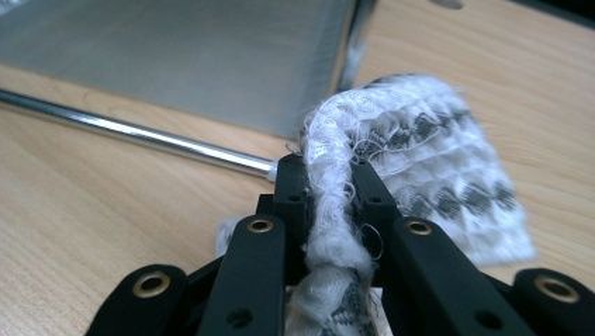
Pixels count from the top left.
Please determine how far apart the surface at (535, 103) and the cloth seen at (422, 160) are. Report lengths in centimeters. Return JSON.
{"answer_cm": 20.0}

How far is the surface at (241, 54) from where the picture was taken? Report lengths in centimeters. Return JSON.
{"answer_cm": 23.6}

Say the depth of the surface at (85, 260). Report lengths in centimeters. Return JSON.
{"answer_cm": 12.5}

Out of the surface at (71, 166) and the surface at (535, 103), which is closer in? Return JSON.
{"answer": "surface at (71, 166)"}

